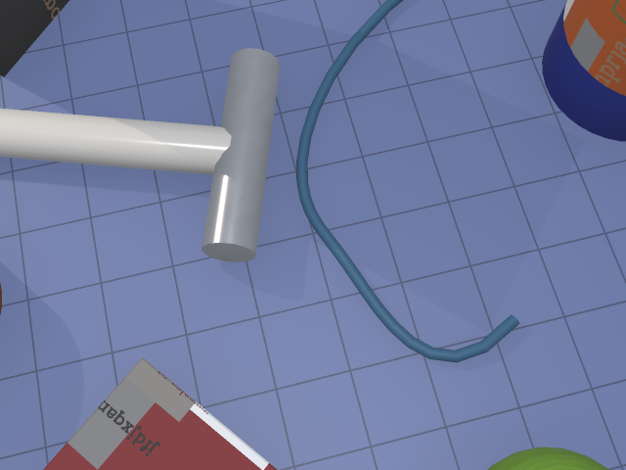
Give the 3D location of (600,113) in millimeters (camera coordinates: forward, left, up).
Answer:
(401, -149, 63)

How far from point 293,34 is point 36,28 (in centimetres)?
14.5

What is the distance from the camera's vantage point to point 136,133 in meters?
0.39

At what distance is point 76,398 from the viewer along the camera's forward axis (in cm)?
36.5

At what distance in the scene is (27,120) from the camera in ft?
1.28

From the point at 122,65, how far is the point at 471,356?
247 mm

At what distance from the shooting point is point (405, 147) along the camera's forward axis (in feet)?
1.36

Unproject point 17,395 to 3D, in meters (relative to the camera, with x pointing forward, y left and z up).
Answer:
(0.365, 0.140, -0.076)

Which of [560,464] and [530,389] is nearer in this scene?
[560,464]

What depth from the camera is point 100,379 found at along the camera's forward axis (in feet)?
1.21

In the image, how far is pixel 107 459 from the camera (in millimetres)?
327

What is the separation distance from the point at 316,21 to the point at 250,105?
0.274 ft

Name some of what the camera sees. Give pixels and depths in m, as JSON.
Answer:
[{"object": "hammer", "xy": [176, 149], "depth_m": 0.387}]

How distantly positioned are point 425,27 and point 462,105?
5.4 centimetres

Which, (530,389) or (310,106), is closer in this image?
(530,389)

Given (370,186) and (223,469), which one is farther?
(370,186)

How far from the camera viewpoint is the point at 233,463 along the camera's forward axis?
1.073 ft

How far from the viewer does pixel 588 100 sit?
1.310 feet
